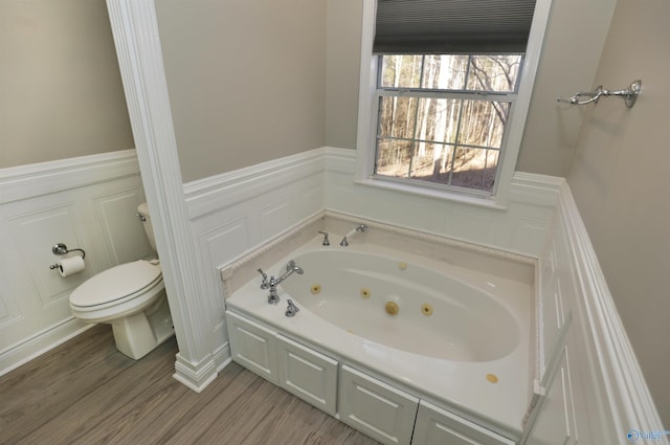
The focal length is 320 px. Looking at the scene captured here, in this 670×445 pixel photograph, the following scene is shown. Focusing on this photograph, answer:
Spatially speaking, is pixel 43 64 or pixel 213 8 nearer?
pixel 213 8

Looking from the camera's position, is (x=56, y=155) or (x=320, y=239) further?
(x=320, y=239)

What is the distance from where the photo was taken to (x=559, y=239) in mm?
1334

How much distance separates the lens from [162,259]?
56.5 inches

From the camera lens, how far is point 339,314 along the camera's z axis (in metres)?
2.18

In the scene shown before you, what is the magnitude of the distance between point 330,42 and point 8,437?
2.59 metres

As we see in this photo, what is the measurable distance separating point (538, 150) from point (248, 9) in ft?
5.19

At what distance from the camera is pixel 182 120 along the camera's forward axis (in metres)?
1.30

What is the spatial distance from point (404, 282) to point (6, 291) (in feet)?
7.31

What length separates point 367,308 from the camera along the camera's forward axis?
7.25 ft

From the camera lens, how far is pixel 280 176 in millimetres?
1902

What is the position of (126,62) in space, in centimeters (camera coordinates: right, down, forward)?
(-71, -55, 109)

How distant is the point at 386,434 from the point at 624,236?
4.04ft

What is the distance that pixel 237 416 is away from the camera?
5.13ft

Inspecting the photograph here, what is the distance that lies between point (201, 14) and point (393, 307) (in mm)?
1876

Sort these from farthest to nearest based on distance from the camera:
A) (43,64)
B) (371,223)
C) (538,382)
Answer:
(371,223), (43,64), (538,382)

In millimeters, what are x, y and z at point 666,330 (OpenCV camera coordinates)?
(466, 152, 450)

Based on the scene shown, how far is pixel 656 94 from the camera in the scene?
69cm

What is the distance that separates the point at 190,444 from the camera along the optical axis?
1432mm

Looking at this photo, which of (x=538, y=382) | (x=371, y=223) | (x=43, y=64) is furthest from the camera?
(x=371, y=223)

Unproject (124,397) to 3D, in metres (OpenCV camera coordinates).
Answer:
(-1.07, 0.89, 1.62)

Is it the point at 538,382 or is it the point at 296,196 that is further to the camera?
the point at 296,196

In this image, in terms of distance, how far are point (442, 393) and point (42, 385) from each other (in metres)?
2.00
